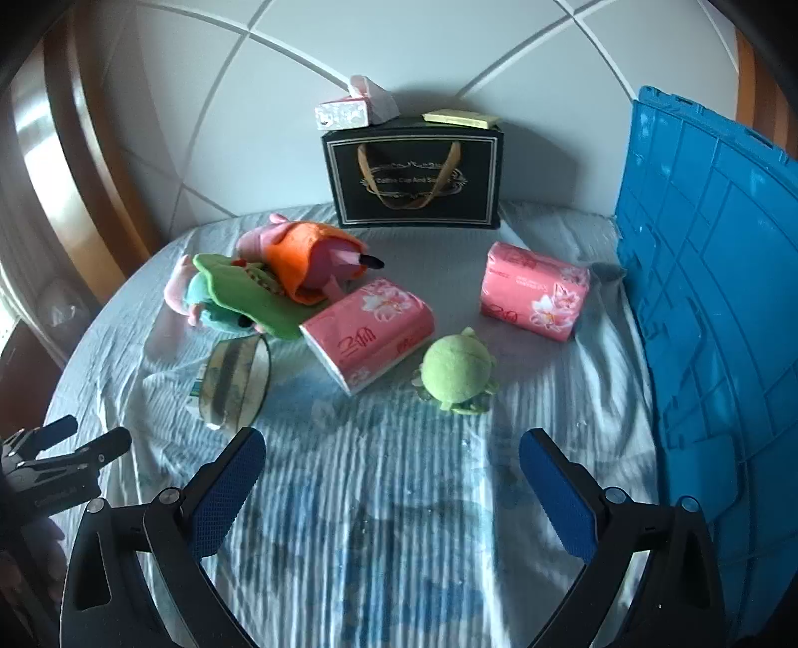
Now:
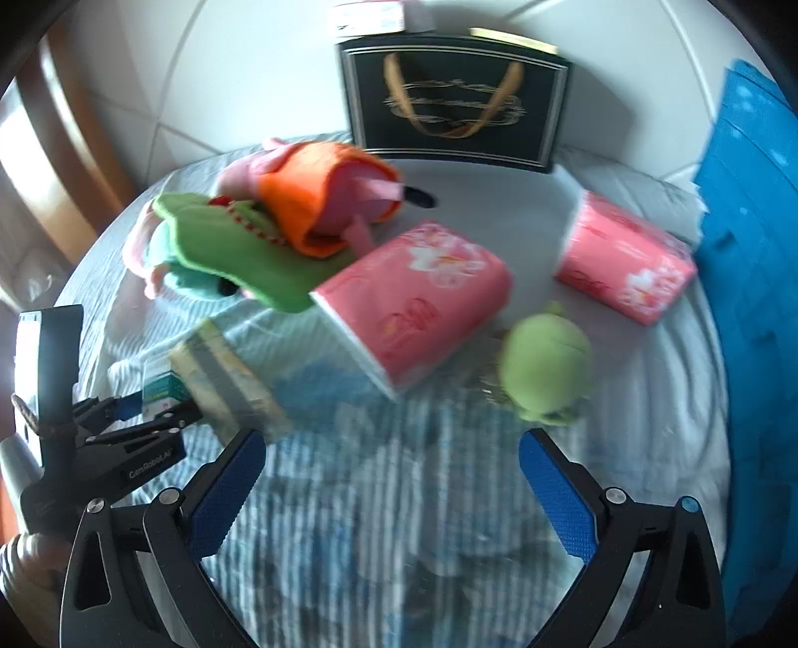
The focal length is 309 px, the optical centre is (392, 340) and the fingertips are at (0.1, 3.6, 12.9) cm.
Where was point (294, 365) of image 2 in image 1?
[288, 376]
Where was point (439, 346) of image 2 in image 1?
[379, 359]
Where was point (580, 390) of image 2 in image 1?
[483, 387]
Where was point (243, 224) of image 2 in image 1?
[256, 280]
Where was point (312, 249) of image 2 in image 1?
[302, 298]
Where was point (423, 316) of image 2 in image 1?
[366, 338]
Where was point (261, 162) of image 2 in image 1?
[268, 235]
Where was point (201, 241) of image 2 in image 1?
[228, 289]
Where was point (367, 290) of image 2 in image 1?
[333, 323]
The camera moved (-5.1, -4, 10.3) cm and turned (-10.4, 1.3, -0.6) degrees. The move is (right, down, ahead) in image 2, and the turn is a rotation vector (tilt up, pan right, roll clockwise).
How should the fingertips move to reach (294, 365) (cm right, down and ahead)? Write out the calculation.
Match in image 1: (288, 376)
Lens distortion: small
With the camera's turn undone = (288, 376) rotated by (10.4, -1.3, 0.6) degrees = (281, 319)
Disparity in y = 319 - 365 = -46 px
Pixels from centre = 319 - 340 = -21 px
Depth = (focal length · move down - pixels from centre · move ahead) / disparity = (309 · (-4) - (-21) · 10.3) / (-46) = (-1236 - (-216.3)) / (-46) = -1019.7 / (-46) = 22.2 cm
Right of the camera ≈ -7.4 cm
Down from the camera ≈ 1.9 cm
Offset = (right, down, depth) - fingertips = (-7.4, 1.9, 22.2) - (0.1, 3.6, 12.9) = (-7.5, -1.7, 9.3) cm
Between the fingers? no
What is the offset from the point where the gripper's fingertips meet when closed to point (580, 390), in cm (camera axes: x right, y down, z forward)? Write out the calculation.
Match in image 1: (483, 387)
Lens distortion: too large to triangulate
Depth ≈ 17.1 cm
Right of the camera ≈ 12.1 cm
Down from the camera ≈ 3.3 cm
Offset = (right, down, depth) - fingertips = (12.1, 3.3, 17.1) - (0.1, 3.6, 12.9) = (12.0, -0.3, 4.2) cm
Between the fingers? no
